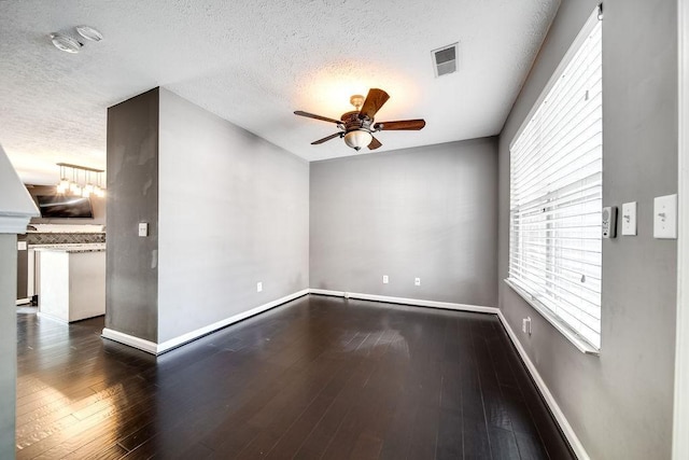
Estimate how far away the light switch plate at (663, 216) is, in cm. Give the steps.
Endpoints: (666, 195), (665, 239)
True span ≈ 13.1 cm
Apparent span = sqrt((666 - 665)^2 + (239 - 195)^2) = 44 px
Focal length ≈ 260 px
Depth = focal length * true span / apparent span = 260 * 13.1 / 44 = 77.4 cm
